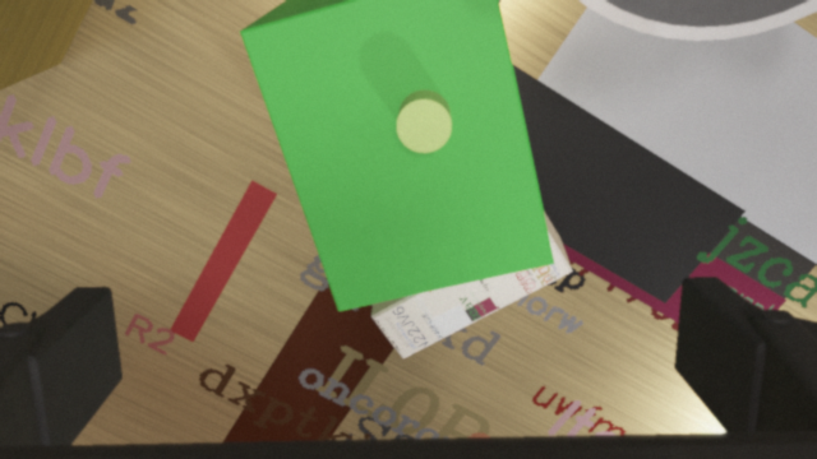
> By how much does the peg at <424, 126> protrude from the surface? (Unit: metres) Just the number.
0.009
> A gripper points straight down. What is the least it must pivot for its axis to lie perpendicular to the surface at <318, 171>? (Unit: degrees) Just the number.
0
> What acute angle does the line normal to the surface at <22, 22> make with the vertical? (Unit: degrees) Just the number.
90
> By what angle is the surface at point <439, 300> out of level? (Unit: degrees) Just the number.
0
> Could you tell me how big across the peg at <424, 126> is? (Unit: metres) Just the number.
0.012
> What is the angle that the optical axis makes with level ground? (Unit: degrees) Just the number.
66
